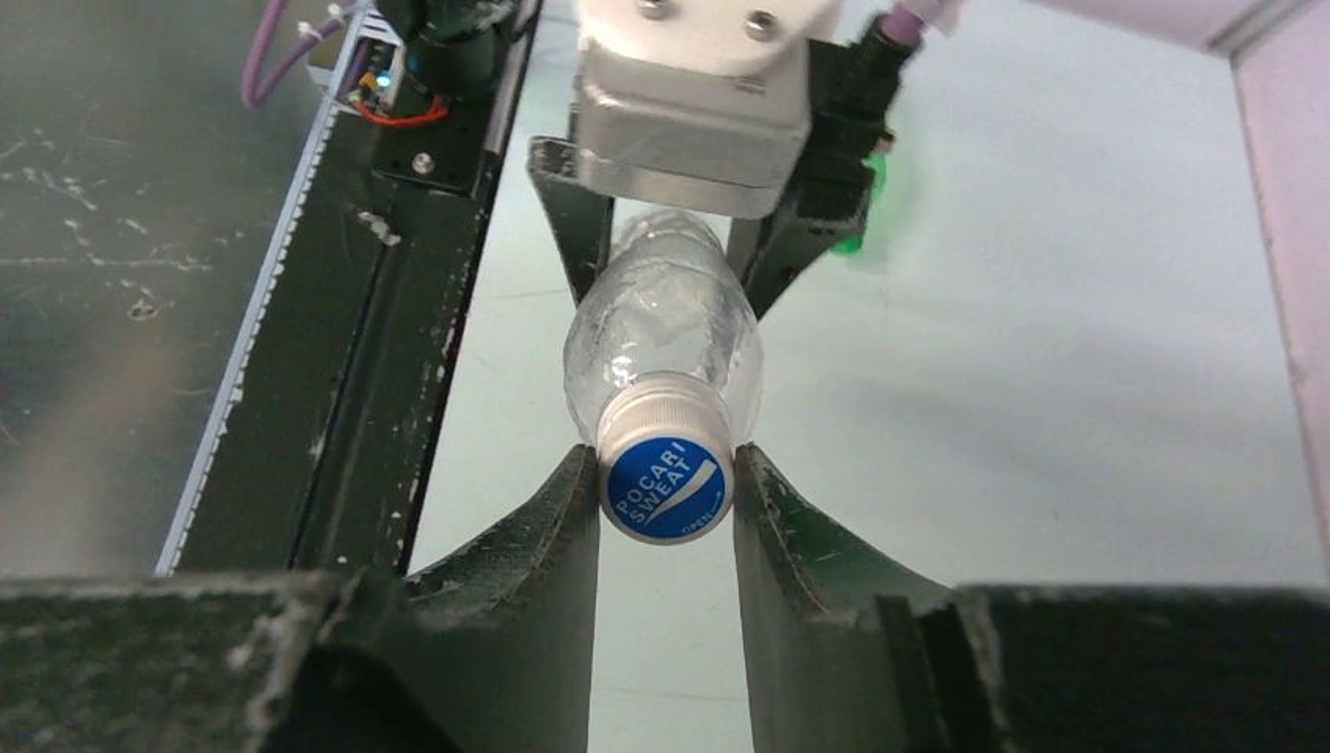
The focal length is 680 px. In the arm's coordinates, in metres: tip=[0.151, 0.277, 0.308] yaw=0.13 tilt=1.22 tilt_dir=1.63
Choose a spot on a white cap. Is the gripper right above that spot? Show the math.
White cap: pixel (662, 432)
Going straight down, the gripper lands at: (667, 458)
Error right in the picture ≈ -0.004 m
Error up in the picture ≈ 0.002 m
Picture right, in the arm's axes = (cos(yaw), sin(yaw)) = (cos(0.13), sin(0.13)) = (0.992, 0.130)
Picture up, in the arm's axes = (-sin(yaw), cos(yaw)) = (-0.130, 0.992)
Move = error right × picture right + error up × picture up = -0.004 × (0.992, 0.130) + 0.002 × (-0.130, 0.992) = (-0.004, 0.001) m
Goal = tip + move = (0.151, 0.277) + (-0.004, 0.001) = (0.147, 0.278) m
Distance to move = √((-0.004)² + 0.001²) = 0.004 m
Lined up (within 0.02 m)? 0.004 < 0.02, so yes
